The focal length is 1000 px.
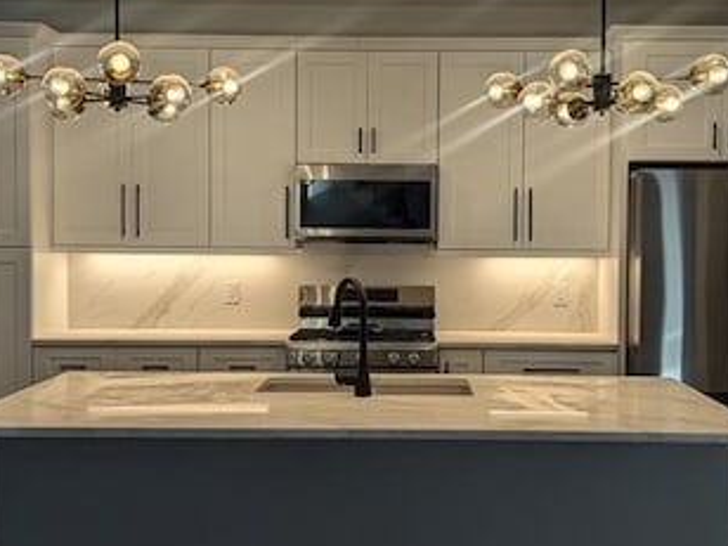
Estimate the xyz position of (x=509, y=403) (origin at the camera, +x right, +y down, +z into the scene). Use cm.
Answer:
(44, 39, 302)

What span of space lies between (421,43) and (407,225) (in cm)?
93

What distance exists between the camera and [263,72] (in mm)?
5086

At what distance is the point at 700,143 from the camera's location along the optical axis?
4.80 meters

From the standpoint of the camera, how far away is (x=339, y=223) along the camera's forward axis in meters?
5.01

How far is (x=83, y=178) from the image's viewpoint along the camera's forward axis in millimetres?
5119

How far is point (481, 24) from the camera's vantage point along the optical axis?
5.33m

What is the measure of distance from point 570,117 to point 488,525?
50.7 inches

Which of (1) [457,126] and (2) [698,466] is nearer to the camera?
(2) [698,466]

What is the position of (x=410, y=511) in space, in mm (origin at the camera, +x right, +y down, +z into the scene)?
(135, 693, 2907)

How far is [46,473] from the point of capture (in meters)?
2.92

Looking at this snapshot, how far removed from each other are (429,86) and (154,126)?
55.7 inches

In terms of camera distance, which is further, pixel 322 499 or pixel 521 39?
pixel 521 39

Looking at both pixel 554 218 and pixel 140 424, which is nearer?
pixel 140 424

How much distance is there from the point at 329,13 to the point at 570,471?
10.7ft

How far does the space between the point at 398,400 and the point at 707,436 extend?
3.00ft

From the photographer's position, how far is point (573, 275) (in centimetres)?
541

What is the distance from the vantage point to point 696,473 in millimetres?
2853

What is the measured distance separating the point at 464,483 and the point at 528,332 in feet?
8.53

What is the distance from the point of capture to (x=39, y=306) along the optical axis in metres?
5.06

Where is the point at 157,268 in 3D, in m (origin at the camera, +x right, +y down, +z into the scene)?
(-1.13, -0.03, 5.50)
